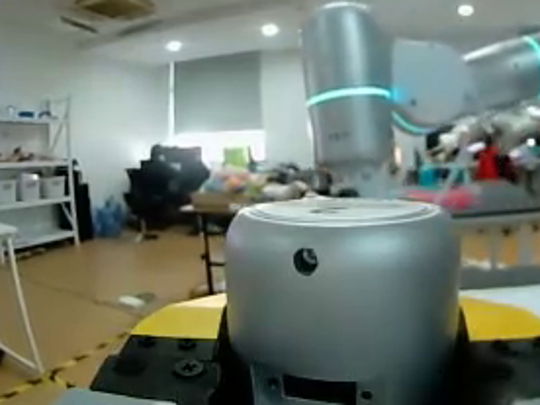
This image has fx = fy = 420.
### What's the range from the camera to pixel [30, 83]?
Its depth is about 423.7 cm.

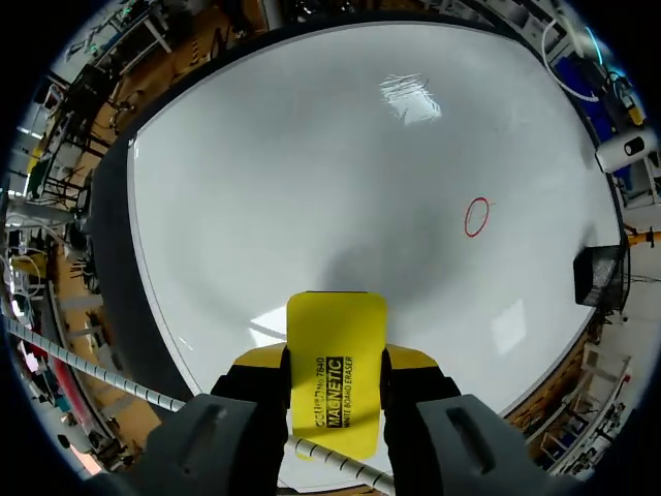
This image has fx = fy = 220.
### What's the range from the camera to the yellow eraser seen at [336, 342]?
Its depth is about 9.1 cm.

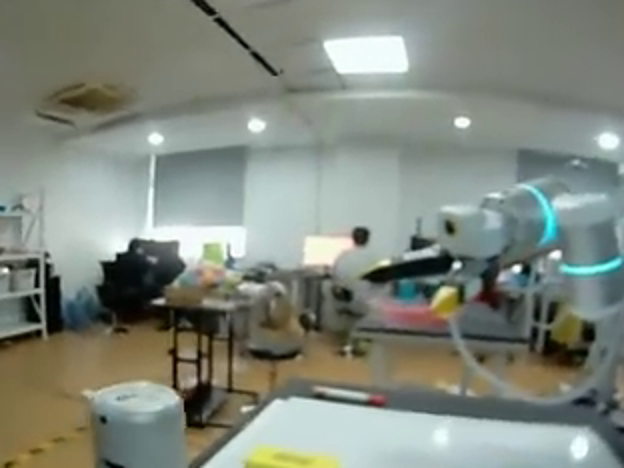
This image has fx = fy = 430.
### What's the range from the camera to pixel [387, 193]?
Its depth is about 504.7 cm.

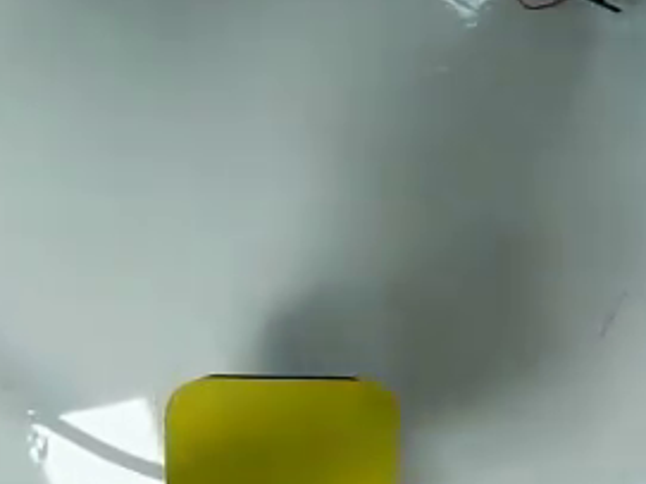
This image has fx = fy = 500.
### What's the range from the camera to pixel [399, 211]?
Its depth is about 18.4 cm.

